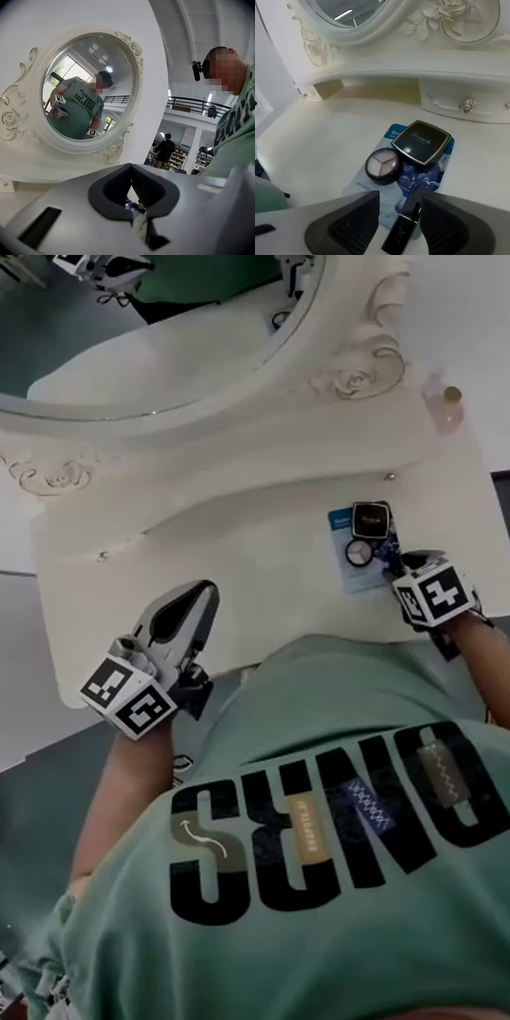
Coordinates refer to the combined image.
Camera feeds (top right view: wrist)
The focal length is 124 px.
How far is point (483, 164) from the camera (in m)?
0.153
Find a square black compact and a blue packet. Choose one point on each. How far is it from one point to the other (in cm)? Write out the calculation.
Square black compact: at (421, 143), depth ≈ 17.1 cm
Blue packet: at (433, 173), depth ≈ 15.4 cm
Difference in the image plane ≈ 4.0 cm
Depth difference = 17.1 - 15.4 = 1.7 cm
Distance = √(difference in the image plane² + depth difference²) = √(4.0² + 1.7²) = 4.3 cm
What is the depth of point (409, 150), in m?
0.166
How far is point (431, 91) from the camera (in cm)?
20.8
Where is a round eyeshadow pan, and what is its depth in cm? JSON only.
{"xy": [381, 165], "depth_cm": 16.4}
